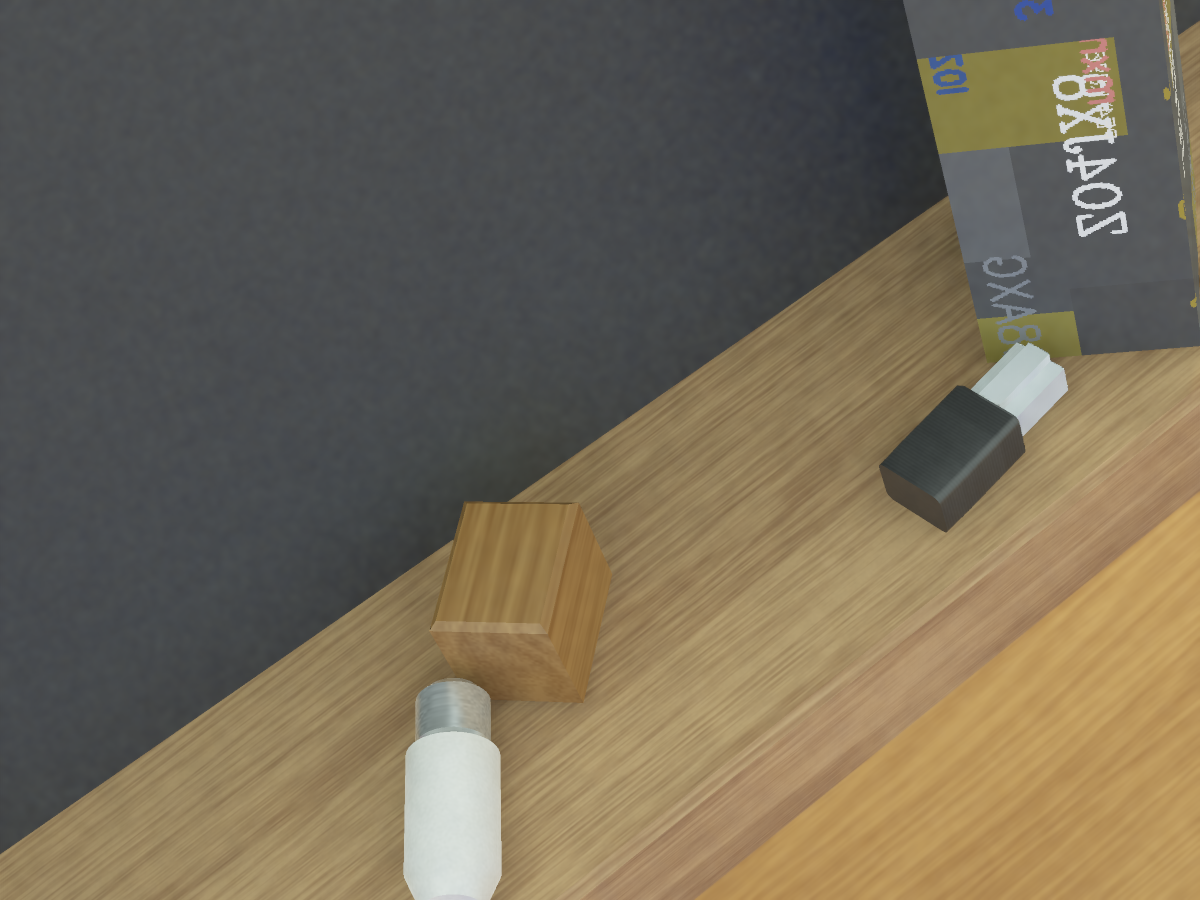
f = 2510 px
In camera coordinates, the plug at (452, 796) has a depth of 44.5 cm.
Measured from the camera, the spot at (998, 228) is 46.0 cm away.
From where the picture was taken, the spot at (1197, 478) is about 49.2 cm away.
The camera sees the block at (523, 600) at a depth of 45.4 cm.
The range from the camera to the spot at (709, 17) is 45.4 cm.
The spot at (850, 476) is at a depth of 48.5 cm.
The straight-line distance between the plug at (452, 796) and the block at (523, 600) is 3.8 cm.
